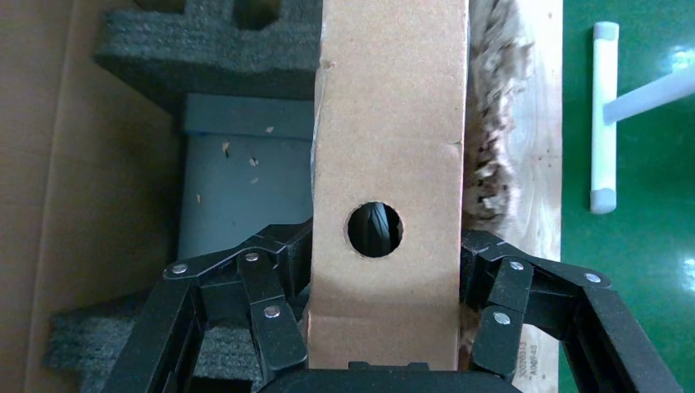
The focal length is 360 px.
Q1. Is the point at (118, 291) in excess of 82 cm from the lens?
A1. no

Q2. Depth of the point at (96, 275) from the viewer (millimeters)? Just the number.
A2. 315

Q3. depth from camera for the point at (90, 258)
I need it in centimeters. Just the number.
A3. 30.9

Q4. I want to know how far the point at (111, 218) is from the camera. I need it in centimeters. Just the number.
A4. 32.9

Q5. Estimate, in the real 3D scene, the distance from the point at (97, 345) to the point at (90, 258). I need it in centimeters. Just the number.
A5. 7.6

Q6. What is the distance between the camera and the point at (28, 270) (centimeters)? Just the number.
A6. 25.8

